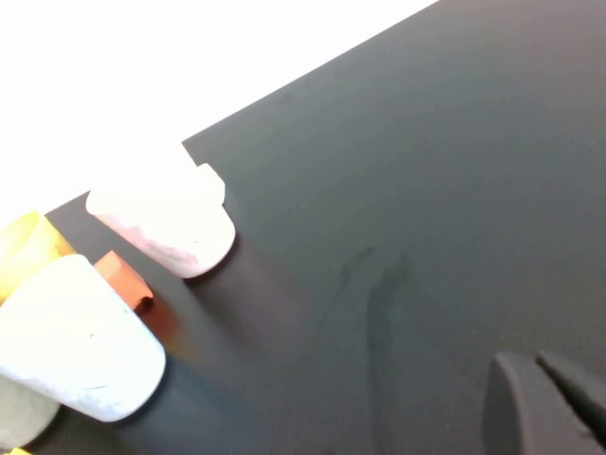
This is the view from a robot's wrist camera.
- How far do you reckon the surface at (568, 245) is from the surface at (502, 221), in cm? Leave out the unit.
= 3.4
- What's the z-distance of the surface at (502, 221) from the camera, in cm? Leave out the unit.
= 27.1
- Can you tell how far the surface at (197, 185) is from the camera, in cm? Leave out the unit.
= 35.8
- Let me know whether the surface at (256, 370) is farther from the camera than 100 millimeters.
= Yes.
